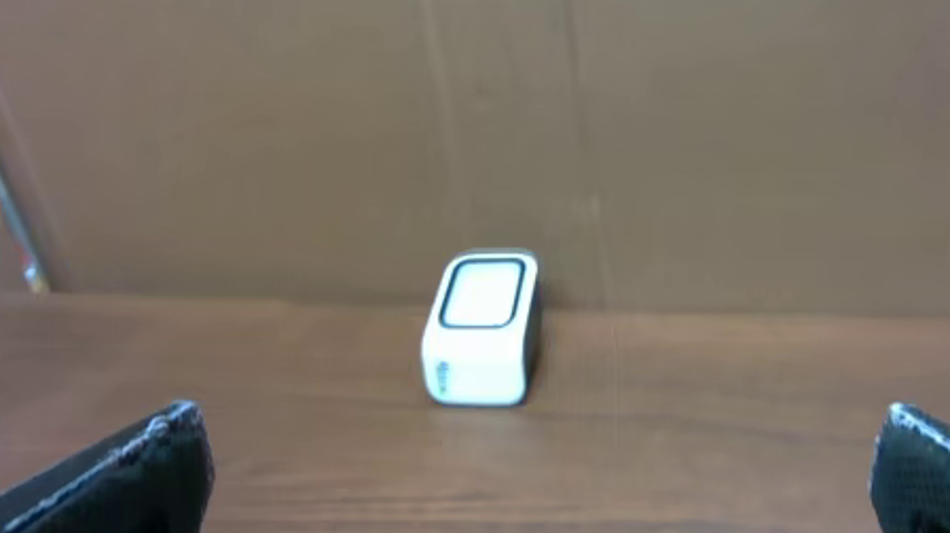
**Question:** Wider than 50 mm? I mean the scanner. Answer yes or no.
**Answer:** Yes

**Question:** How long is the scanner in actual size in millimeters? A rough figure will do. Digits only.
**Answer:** 144

